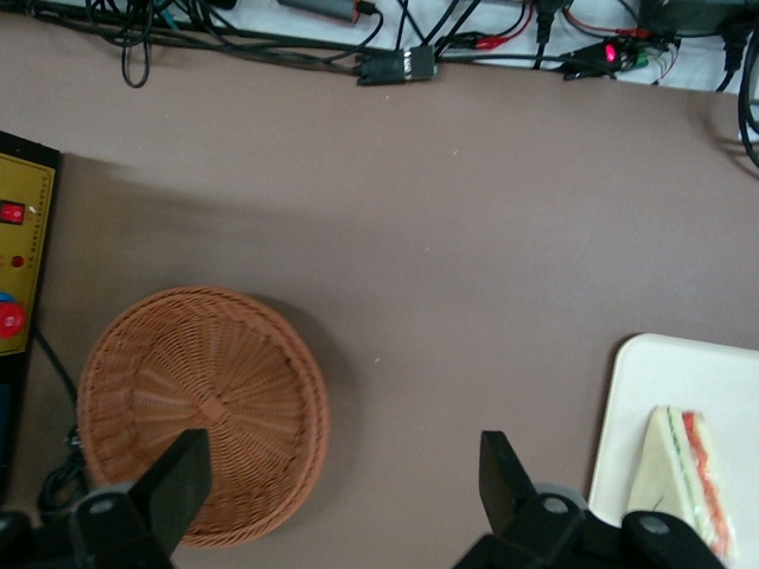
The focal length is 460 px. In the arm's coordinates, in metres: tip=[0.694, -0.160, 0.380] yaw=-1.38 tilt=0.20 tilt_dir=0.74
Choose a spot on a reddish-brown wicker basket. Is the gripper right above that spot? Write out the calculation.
Reddish-brown wicker basket: at (198, 356)
Going straight down, the gripper lands at: (405, 336)
Gap right in the picture ≈ -0.244 m
Gap up in the picture ≈ -0.021 m
Picture right, in the arm's axes = (cos(yaw), sin(yaw)) = (cos(-1.38), sin(-1.38)) = (0.190, -0.982)
Picture up, in the arm's axes = (-sin(yaw), cos(yaw)) = (0.982, 0.190)
Move = gap right × picture right + gap up × picture up = -0.244 × (0.190, -0.982) + (-0.021) × (0.982, 0.190) = (-0.067, 0.236) m
New position = tip + move = (0.694, -0.160) + (-0.067, 0.236) = (0.627, 0.076) m
Distance to move = √((-0.067)² + 0.236²) = 0.245 m
Lined up (within 0.02 m)? 0.245 ≥ 0.02, so no
